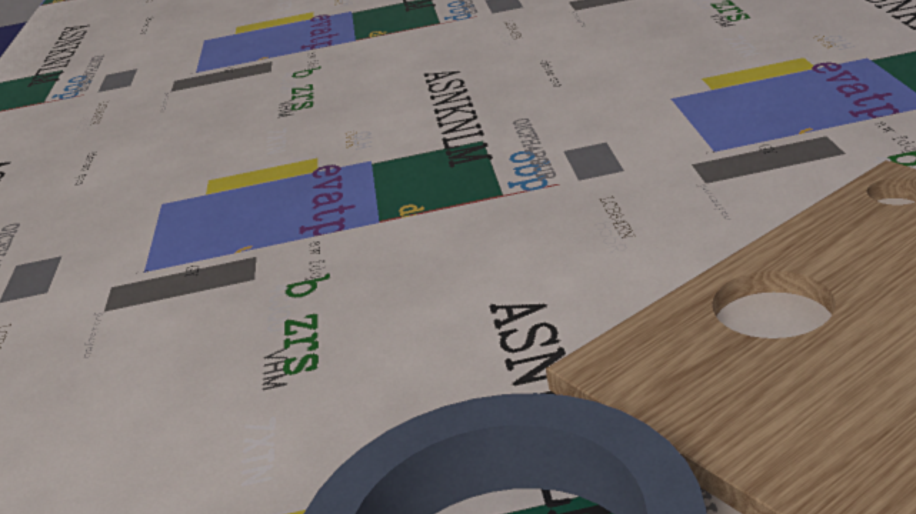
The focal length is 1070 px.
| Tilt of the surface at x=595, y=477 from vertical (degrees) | 0 |
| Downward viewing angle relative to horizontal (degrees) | 30 |
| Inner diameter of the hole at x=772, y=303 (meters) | 0.040 |
